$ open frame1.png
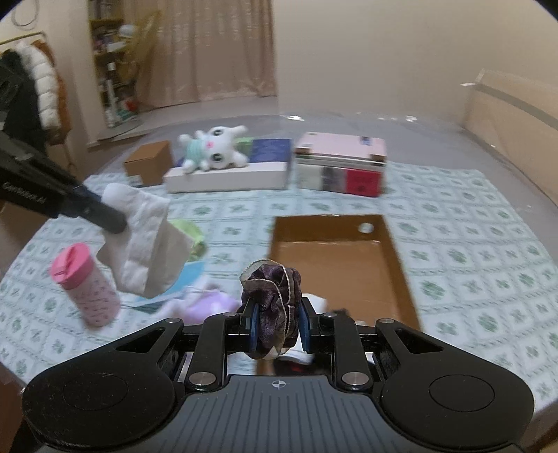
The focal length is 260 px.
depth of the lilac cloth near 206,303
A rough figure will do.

344 millimetres

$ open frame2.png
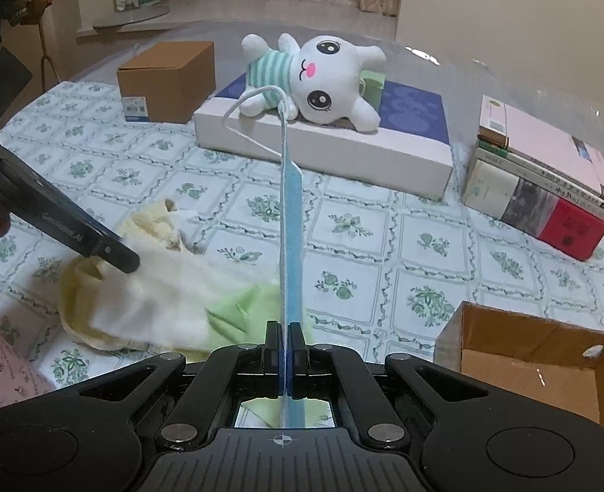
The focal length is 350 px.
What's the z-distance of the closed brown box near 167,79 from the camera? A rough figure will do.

488 millimetres

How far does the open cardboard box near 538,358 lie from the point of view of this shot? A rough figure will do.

280 millimetres

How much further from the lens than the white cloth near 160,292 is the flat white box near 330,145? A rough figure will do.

171 millimetres

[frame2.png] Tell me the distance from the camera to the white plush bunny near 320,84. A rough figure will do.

401 millimetres

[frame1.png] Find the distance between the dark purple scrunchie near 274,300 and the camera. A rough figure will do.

124 millimetres

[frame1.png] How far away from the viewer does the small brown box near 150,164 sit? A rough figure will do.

737 millimetres

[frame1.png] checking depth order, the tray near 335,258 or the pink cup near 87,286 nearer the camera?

the pink cup

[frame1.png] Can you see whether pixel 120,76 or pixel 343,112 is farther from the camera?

pixel 120,76

